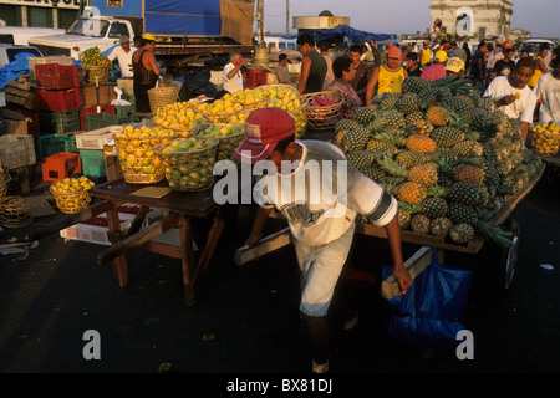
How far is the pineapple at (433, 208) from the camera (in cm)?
385.9
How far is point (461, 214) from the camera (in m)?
3.756
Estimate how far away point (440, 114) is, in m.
4.941
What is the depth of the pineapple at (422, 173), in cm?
408.2
